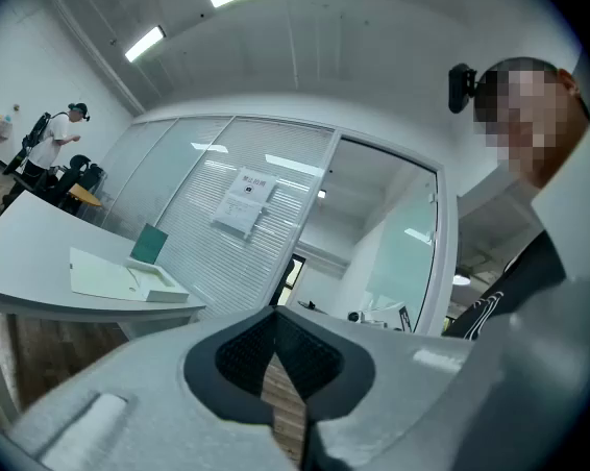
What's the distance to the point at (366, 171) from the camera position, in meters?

About 2.825 meters from the camera.

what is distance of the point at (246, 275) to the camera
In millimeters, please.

The point at (246, 275) sits about 885 millimeters away.

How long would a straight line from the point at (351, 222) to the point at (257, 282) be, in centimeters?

Best guess: 362.5 centimeters.

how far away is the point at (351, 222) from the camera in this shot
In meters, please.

Looks like 4.020 meters.

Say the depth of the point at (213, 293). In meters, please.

0.860 meters.

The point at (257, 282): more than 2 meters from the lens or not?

nope

